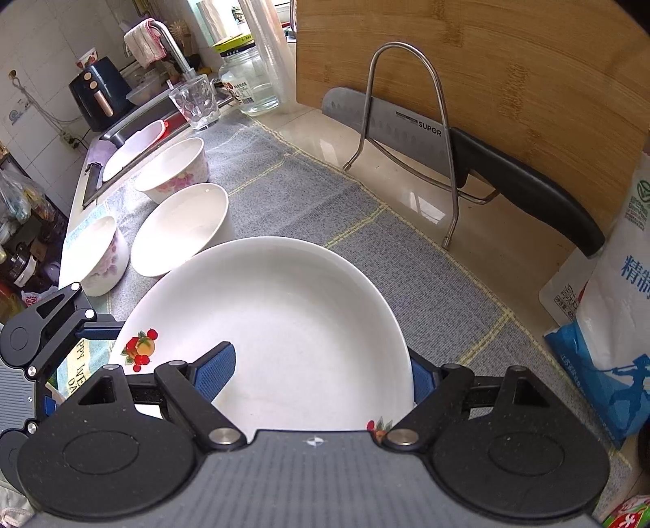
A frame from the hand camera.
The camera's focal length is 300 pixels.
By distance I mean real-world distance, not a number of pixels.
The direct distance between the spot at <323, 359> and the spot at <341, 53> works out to 0.280 m.
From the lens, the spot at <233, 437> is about 0.056 m away.
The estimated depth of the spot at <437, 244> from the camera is 0.236 m.
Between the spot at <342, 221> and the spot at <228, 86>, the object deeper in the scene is the spot at <228, 86>.
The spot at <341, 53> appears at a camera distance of 0.239 m.
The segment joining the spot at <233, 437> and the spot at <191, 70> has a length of 0.868 m.
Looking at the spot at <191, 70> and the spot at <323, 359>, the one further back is the spot at <191, 70>.
